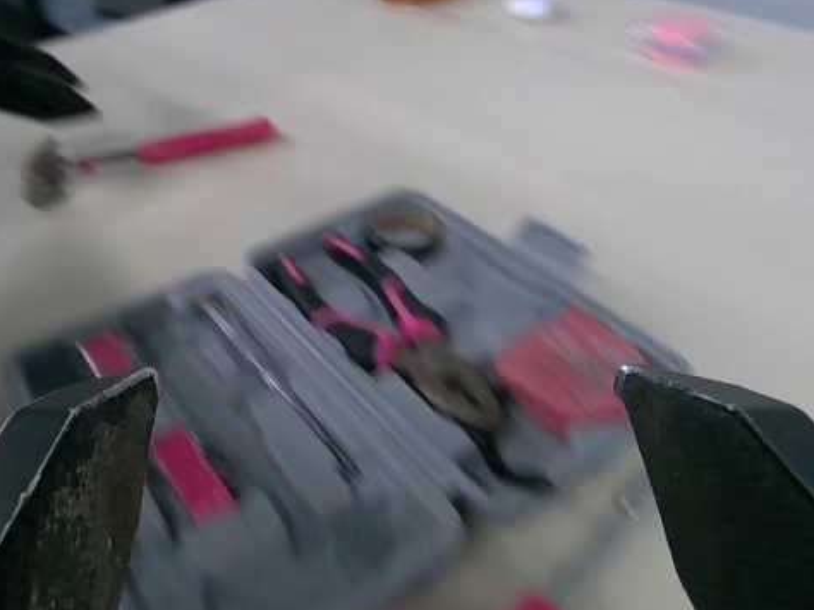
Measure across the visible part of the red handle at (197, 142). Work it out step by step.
True size ≈ 10.0 cm
Endpoints: (136, 155), (274, 127)
Apparent size = √((274 − 136)² + (155 − 127)²) = 141 px
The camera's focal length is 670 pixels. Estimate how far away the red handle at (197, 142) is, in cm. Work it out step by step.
Distance from the camera = focal length × true size ÷ apparent size = 670 × 10.0 ÷ 141 = 47.5 cm
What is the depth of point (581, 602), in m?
0.226
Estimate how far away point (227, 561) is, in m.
0.234
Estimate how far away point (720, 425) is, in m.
0.075
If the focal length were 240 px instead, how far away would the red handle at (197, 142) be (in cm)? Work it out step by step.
Distance from the camera = focal length × true size ÷ apparent size = 240 × 10.0 ÷ 141 = 17.0 cm
